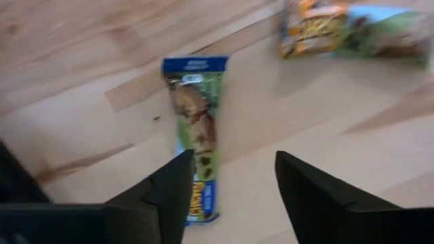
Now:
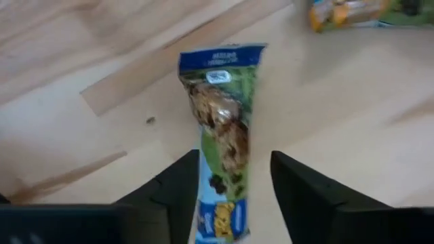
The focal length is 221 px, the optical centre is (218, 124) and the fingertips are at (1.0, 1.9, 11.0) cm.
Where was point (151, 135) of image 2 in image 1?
[156, 131]
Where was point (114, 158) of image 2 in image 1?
[124, 148]
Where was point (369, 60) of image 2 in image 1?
[327, 82]
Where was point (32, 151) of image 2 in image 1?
[59, 138]
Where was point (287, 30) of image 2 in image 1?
[266, 56]
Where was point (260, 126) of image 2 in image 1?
[238, 128]
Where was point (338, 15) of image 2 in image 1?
[300, 48]
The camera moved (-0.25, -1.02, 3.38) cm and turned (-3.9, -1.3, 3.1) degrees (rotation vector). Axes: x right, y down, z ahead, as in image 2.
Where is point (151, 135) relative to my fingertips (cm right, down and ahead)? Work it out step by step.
Same point in image 1: (156, 131)
Lens distortion: small
With the camera's turn undone = (156, 131) rotated by (3.9, 1.3, -3.1) degrees = (161, 119)
Parallax in y = 119 - 135 = -16 px
Pixels from centre = 119 - 124 = -5 px
Depth = (focal length × move down - pixels from centre × move ahead) / parallax = (221 × (-1.02) - (-5) × 3.38) / (-16) = (-225.42 - (-16.9)) / (-16) = -208.52 / (-16) = 13.0 cm
Right of the camera = (x - centre x) × depth / focal length = (151 - 218) × 13.0 / 221 = -3.9 cm
Down from the camera = (y - centre y) × depth / focal length = (135 - 124) × 13.0 / 221 = 0.6 cm
Offset = (right, down, depth) - fingertips = (-3.9, 0.6, 13.0) - (1.0, 1.9, 11.0) = (-4.9, -1.3, 2.0) cm
Would the fingertips close on that exact spot? no
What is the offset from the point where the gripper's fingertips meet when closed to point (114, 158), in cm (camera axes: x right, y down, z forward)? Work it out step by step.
Same point in image 1: (124, 148)
Lens distortion: small
With the camera's turn undone = (124, 148) rotated by (3.9, 1.3, -3.1) degrees = (131, 138)
Parallax in y = 138 - 158 = -20 px
Pixels from centre = 138 - 124 = 14 px
Depth = (focal length × move down - pixels from centre × move ahead) / parallax = (221 × (-1.02) - 14 × 3.38) / (-20) = (-225.42 - 47.32) / (-20) = -272.74 / (-20) = 13.6 cm
Right of the camera = (x - centre x) × depth / focal length = (114 - 218) × 13.6 / 221 = -6.4 cm
Down from the camera = (y - centre y) × depth / focal length = (158 - 124) × 13.6 / 221 = 2.1 cm
Offset = (right, down, depth) - fingertips = (-6.4, 2.1, 13.6) - (1.0, 1.9, 11.0) = (-7.4, 0.2, 2.6) cm
Would the fingertips close on that exact spot? no
